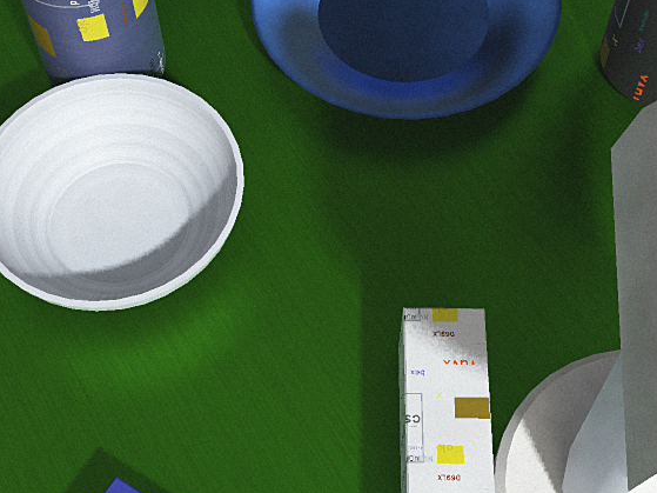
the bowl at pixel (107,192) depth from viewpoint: 576 millimetres
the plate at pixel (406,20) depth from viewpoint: 626 millimetres
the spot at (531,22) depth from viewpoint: 610 millimetres
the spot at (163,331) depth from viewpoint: 544 millimetres
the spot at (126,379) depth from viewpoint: 532 millimetres
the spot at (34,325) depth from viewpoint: 546 millimetres
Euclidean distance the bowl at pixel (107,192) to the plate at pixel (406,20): 184 millimetres
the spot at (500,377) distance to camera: 532 millimetres
